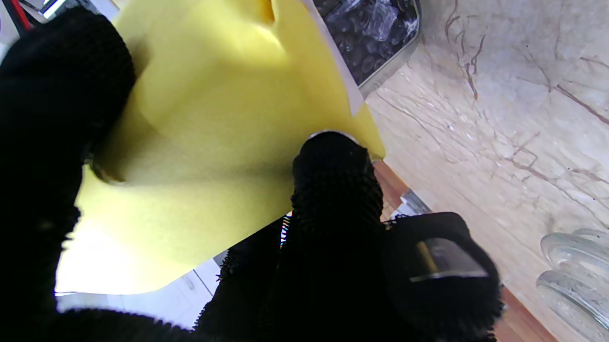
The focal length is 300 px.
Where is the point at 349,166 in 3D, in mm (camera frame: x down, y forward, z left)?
(-1, 75, -11)

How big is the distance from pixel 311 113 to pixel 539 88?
0.14 meters

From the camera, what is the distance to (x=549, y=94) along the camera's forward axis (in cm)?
15.5

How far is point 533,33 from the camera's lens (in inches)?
5.44

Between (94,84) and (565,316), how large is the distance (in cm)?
30.5

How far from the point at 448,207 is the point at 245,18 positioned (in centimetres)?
41.8

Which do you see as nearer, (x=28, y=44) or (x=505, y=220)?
(x=28, y=44)

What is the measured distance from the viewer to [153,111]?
0.260 feet

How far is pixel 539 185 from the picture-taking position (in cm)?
21.5

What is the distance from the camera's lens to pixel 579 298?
184 mm

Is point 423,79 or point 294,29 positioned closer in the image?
point 294,29

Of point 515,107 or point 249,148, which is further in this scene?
point 515,107

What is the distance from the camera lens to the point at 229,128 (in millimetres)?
84

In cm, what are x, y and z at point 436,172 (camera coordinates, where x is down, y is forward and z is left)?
(0.2, 36.0, -15.9)

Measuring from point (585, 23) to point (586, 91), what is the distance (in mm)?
35

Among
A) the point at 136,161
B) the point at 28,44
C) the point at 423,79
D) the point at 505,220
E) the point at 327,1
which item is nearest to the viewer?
the point at 28,44

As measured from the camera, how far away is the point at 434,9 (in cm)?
17.6

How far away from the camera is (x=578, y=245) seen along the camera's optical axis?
19.6 centimetres

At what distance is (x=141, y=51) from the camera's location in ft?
0.26

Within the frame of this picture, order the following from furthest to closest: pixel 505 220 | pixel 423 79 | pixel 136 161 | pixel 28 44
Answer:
pixel 505 220
pixel 423 79
pixel 136 161
pixel 28 44

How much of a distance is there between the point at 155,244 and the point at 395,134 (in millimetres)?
327

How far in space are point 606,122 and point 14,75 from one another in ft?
0.72

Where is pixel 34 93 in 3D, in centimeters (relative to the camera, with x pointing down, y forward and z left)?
(-1.6, 6.2, 5.7)
